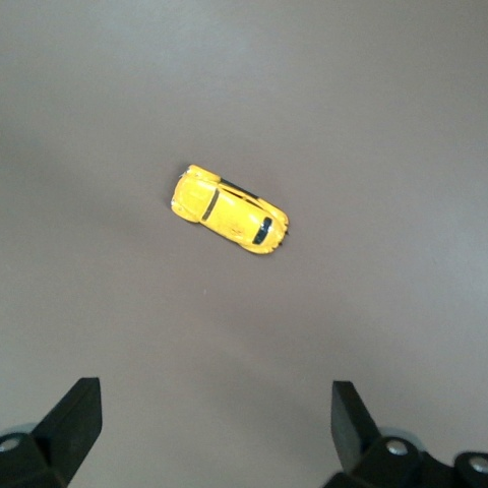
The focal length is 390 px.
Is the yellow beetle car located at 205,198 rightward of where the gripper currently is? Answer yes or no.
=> No.
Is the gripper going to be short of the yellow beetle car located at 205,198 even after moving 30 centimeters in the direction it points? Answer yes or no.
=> No.
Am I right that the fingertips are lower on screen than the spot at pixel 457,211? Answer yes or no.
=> Yes.
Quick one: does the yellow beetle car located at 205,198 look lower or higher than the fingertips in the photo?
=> Higher.
